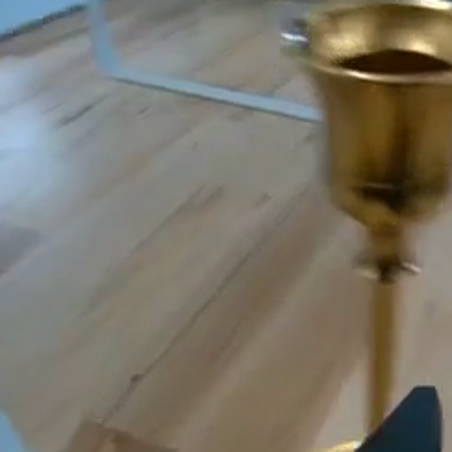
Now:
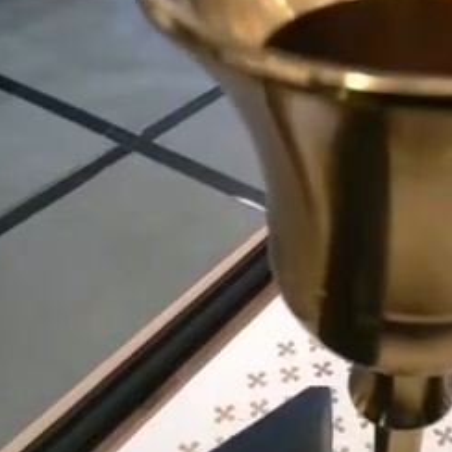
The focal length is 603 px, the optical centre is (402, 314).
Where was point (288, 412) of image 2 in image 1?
on the gripper
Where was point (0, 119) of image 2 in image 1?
out of view
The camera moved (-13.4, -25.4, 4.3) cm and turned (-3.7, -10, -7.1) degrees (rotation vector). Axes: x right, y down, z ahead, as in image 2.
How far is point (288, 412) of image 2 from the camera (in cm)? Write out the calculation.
Same point in image 1: it moves with the camera, so can't triangulate
Depth ~ 9.3 cm
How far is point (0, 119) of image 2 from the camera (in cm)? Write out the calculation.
Same point in image 1: out of view, so can't triangulate
Depth ~ 215.6 cm
